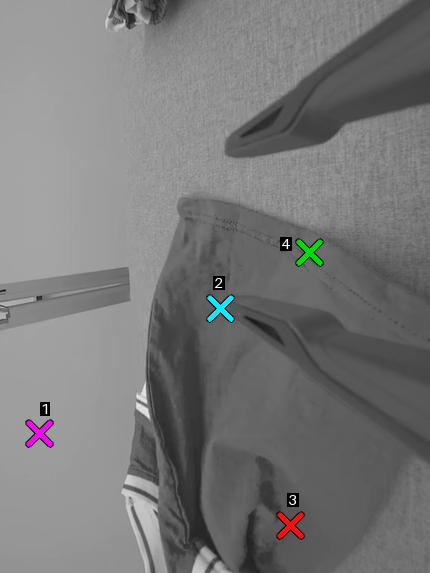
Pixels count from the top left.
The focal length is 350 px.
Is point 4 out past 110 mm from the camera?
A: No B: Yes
B
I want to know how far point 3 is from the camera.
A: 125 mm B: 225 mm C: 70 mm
B
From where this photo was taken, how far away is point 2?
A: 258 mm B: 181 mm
A
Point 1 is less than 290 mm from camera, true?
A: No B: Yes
A
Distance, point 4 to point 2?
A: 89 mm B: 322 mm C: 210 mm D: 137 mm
A
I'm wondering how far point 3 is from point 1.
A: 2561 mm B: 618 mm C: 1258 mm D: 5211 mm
B
